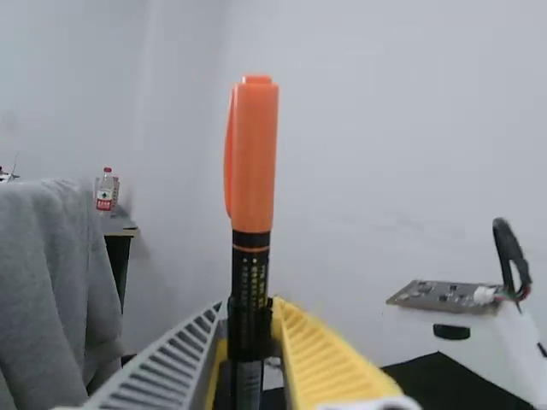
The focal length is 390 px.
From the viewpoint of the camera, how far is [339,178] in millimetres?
860

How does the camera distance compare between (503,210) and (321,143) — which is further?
(321,143)

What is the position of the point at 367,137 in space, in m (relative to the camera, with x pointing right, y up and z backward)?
(0.211, 0.131, -0.797)

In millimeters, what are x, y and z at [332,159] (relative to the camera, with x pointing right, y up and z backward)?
(155, 94, -875)

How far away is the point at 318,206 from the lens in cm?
91.7

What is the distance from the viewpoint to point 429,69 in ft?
2.251

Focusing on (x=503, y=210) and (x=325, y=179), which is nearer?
(x=503, y=210)

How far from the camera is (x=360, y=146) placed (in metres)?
0.812

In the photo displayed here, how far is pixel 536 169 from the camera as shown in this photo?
556 millimetres

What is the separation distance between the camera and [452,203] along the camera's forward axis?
657 mm

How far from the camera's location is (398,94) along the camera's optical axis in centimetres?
73.6

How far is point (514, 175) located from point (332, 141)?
38.0 centimetres

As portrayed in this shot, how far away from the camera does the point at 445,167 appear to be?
26.27 inches

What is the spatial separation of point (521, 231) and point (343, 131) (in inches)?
15.60

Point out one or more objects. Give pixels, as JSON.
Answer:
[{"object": "marker", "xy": [252, 171]}]

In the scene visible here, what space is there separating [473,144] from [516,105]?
8.1 centimetres

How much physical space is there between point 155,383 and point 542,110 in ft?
2.123
